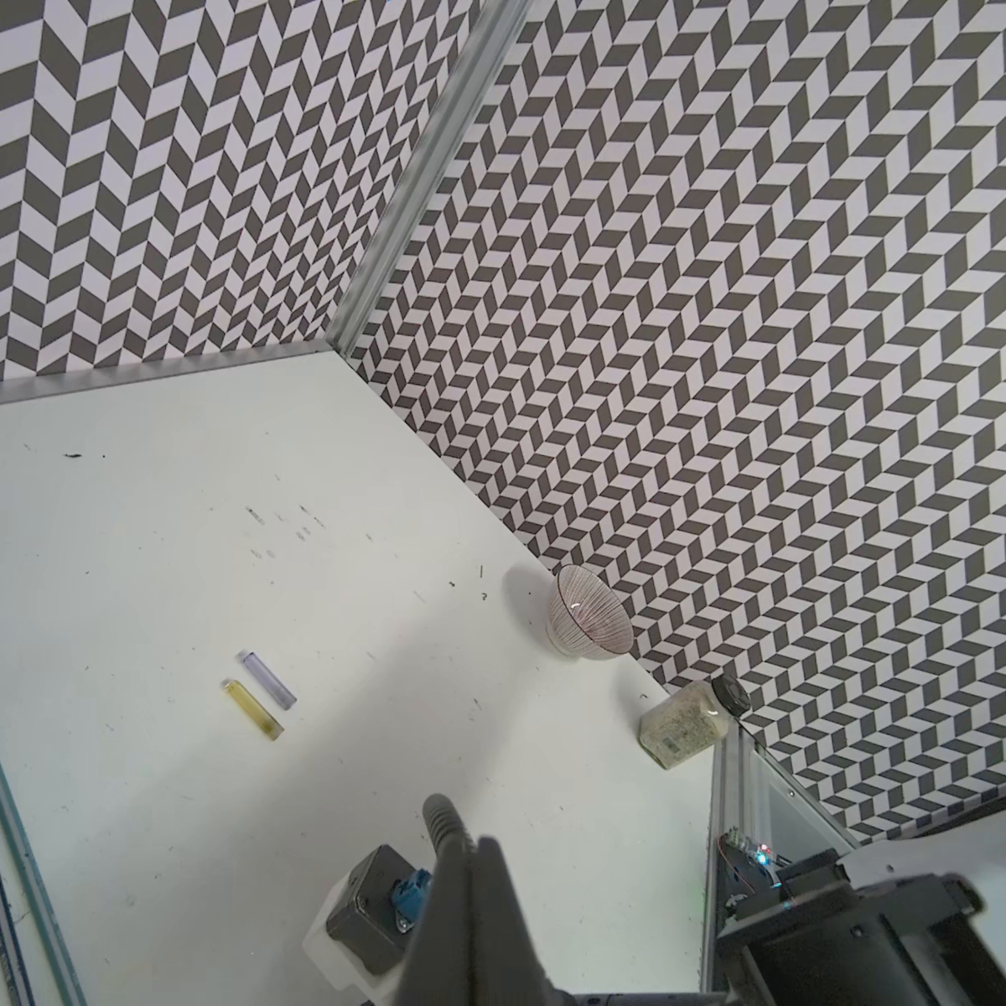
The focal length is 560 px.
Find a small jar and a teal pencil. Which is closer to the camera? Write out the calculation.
Small jar: at (687, 724), depth ≈ 59.7 cm
Teal pencil: at (33, 885), depth ≈ 27.2 cm
Compare the depths: 27.2 < 59.7
Closer: teal pencil
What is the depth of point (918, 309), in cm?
54.4
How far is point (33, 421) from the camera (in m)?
0.44
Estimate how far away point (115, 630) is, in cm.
37.3
